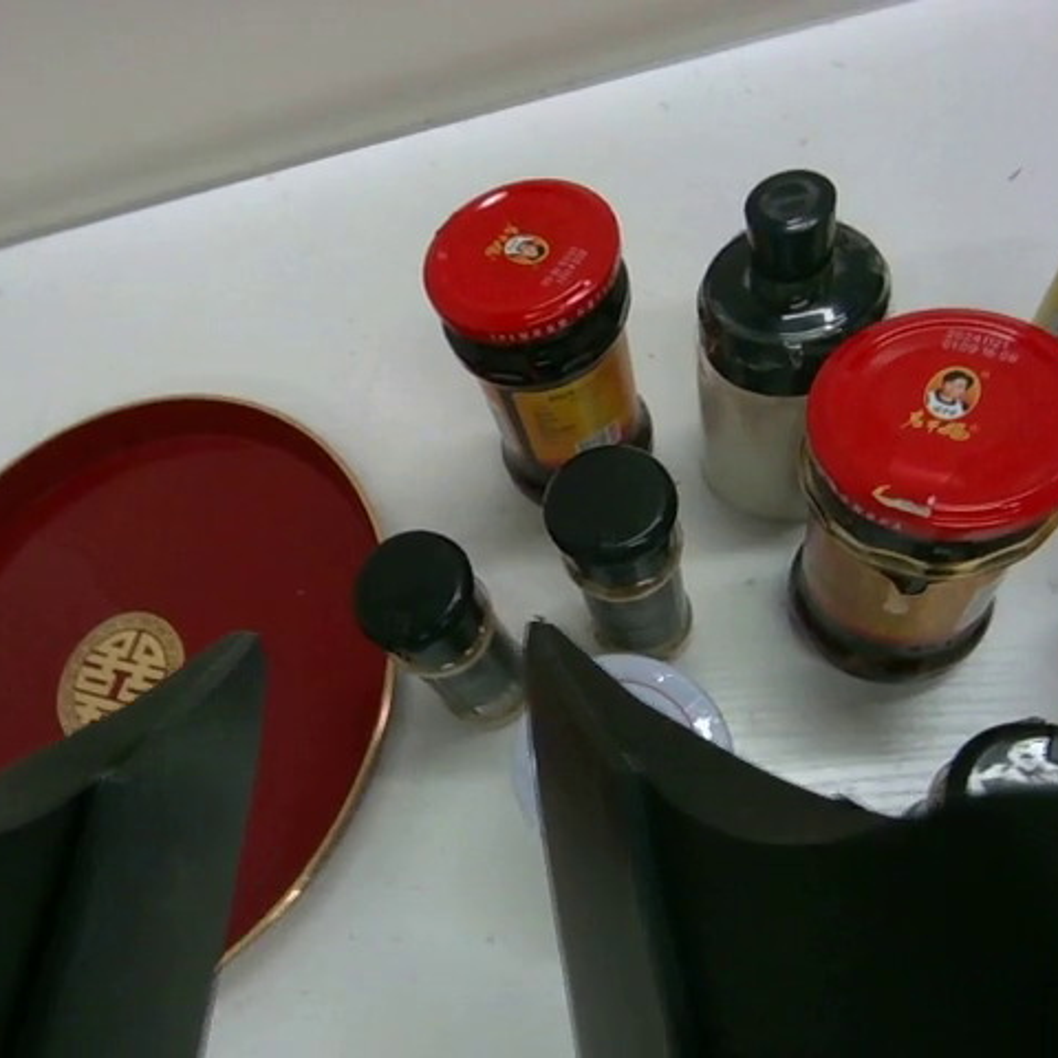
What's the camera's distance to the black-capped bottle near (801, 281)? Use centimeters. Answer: 25.9
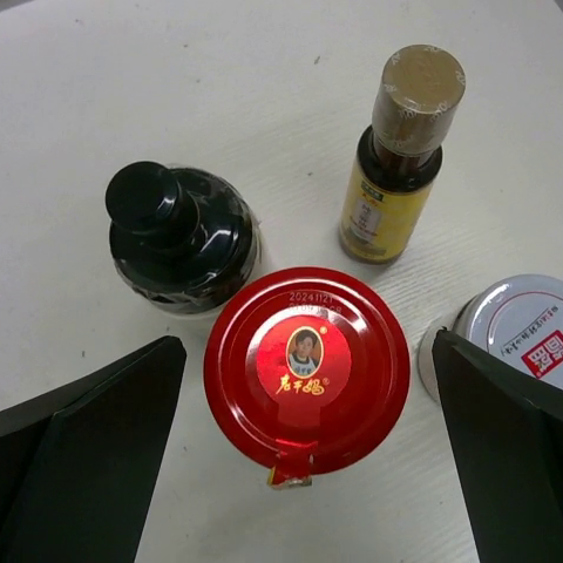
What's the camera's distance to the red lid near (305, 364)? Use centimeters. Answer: 14.5
